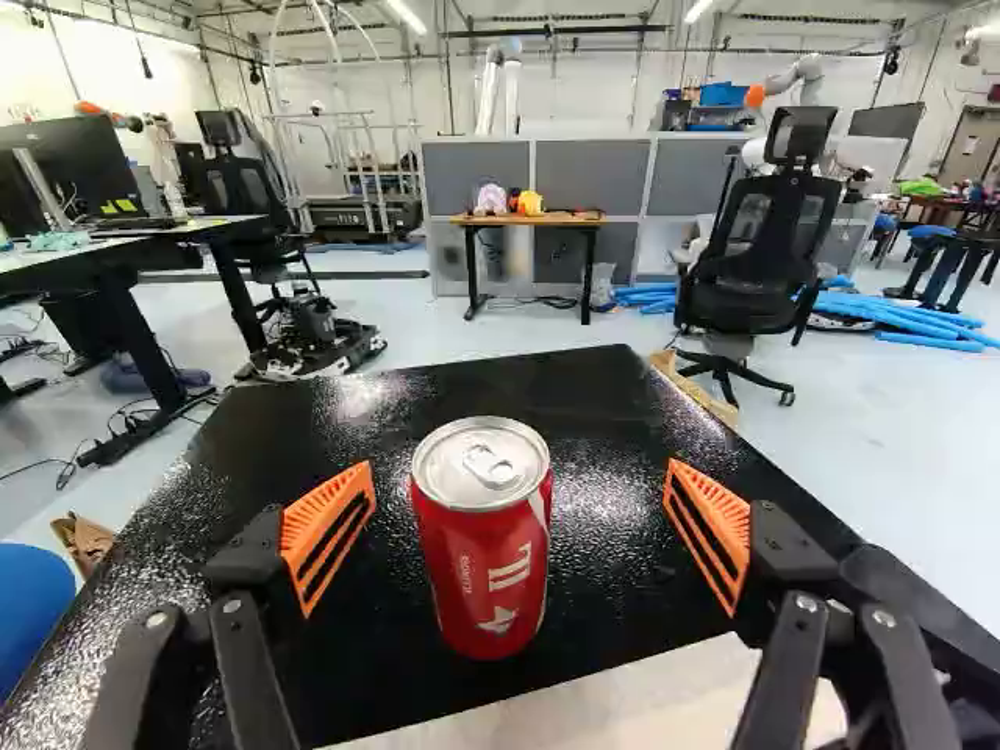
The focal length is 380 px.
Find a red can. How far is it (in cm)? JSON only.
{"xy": [485, 539], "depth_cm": 13.4}
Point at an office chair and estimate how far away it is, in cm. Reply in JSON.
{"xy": [758, 252], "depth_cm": 153.1}
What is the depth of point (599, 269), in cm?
290.6
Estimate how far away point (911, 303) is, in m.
2.61
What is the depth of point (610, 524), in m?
0.25
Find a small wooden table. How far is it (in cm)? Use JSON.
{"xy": [530, 219], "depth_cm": 235.6}
